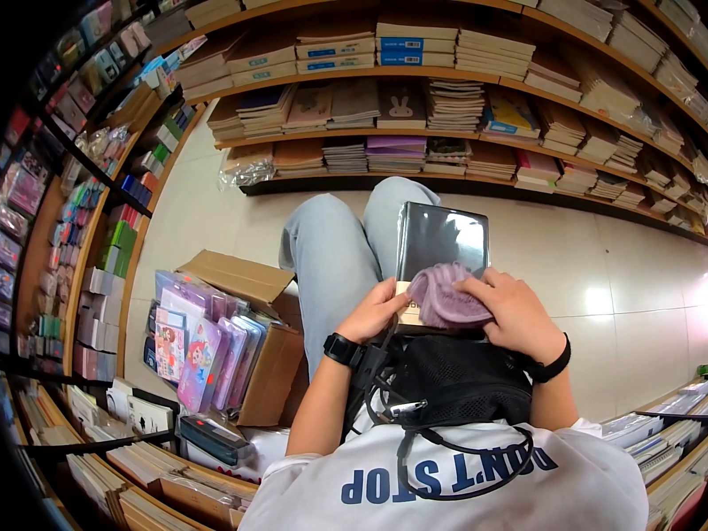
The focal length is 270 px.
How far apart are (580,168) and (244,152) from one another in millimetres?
1290

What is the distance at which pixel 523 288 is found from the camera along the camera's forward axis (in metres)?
0.300

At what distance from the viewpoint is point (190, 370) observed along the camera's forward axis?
504 mm

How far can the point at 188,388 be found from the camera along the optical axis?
487mm

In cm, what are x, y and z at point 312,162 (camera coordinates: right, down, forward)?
(-15.5, -36.6, 91.5)

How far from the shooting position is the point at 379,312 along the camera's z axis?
0.362 metres

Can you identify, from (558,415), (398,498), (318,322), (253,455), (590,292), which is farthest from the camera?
(590,292)

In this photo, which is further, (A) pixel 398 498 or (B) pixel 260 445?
(B) pixel 260 445

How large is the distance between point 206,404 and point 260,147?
83.3cm

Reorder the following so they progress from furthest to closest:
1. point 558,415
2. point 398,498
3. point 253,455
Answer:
point 253,455, point 558,415, point 398,498

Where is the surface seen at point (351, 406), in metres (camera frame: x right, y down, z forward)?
(-0.009, 0.210, 0.368)

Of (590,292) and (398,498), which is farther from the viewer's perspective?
(590,292)

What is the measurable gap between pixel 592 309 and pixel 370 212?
1028 mm

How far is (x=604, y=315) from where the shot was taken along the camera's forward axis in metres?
0.758

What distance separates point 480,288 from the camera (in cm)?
30.8

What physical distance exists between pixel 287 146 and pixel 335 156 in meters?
0.230

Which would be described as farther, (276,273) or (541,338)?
(276,273)

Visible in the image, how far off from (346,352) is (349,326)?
3.6 centimetres

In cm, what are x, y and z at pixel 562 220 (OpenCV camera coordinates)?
(88.6, -21.2, 90.2)

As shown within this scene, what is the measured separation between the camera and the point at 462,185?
3.094 ft

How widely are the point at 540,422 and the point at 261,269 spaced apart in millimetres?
762

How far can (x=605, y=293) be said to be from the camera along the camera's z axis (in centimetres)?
78.7

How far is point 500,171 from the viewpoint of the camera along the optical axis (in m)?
0.853
